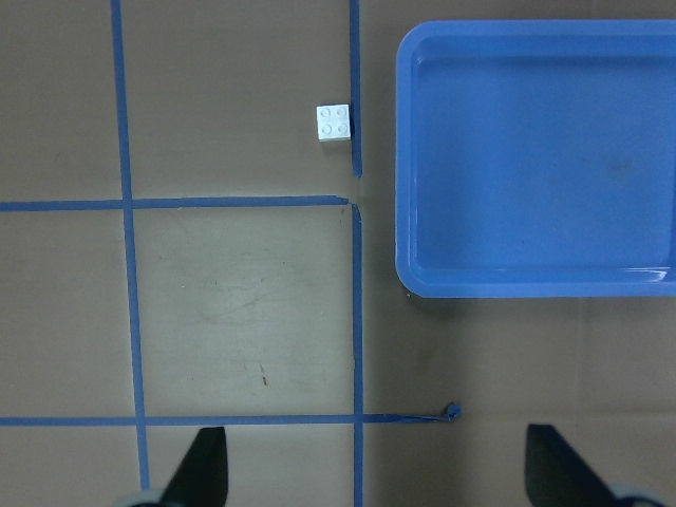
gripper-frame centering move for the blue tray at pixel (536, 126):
right 17.6 cm; up 14.9 cm
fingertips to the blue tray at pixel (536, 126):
40.2 cm
